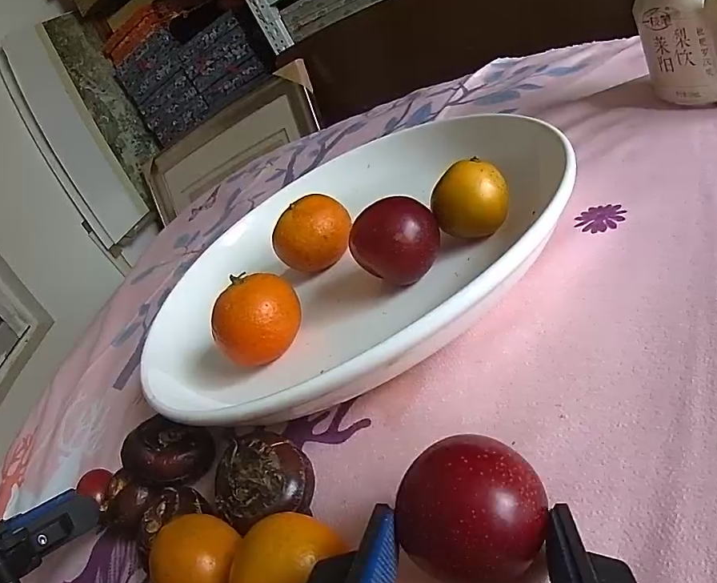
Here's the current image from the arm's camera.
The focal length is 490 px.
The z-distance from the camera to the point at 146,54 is 54 inches.
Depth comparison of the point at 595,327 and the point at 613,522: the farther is the point at 595,327.
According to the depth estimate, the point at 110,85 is 57 inches from the camera.
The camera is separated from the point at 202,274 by 13 inches.
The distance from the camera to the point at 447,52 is 42 inches.
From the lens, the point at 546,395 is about 6 inches away.
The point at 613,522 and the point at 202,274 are 12 inches apart.
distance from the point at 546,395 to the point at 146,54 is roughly 66 inches
